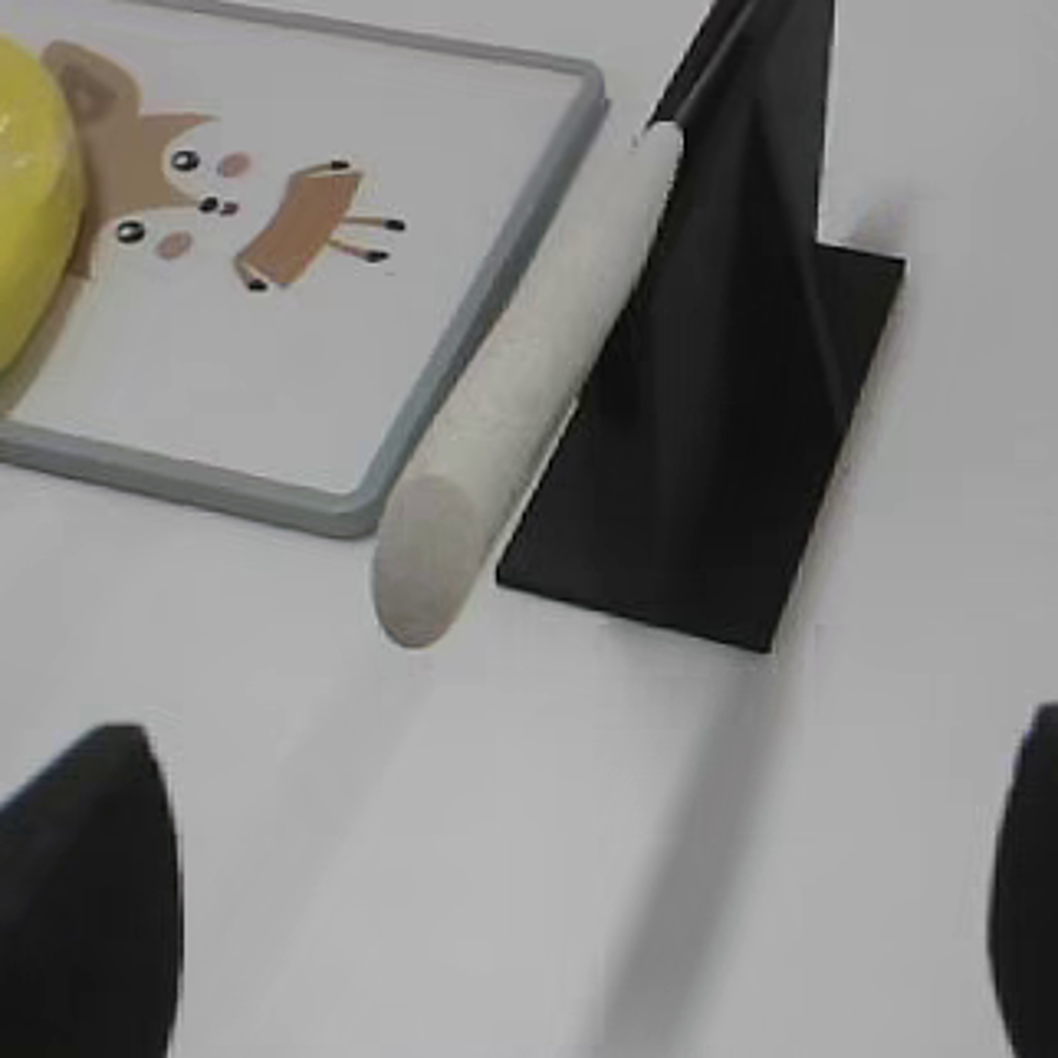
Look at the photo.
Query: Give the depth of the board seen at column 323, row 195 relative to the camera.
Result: Maybe 534 millimeters.
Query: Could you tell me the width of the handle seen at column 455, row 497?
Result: Maybe 19 millimeters.
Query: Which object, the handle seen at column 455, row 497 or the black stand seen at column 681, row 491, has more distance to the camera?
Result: The black stand sits farther back.
